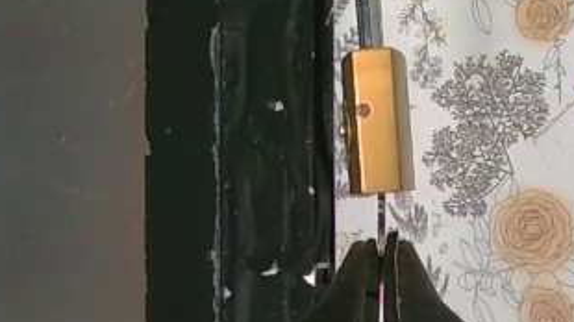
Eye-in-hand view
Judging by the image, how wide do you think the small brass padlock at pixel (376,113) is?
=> 1.1 centimeters
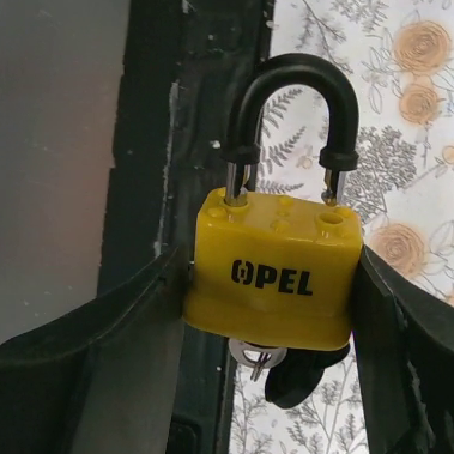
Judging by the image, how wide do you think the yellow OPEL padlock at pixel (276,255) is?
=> 4.2 centimeters
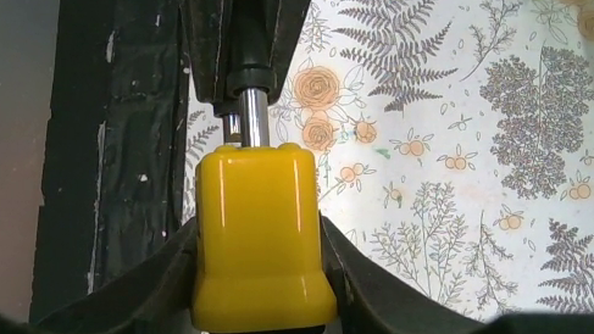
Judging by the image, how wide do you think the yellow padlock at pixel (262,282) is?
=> 2.4 centimeters
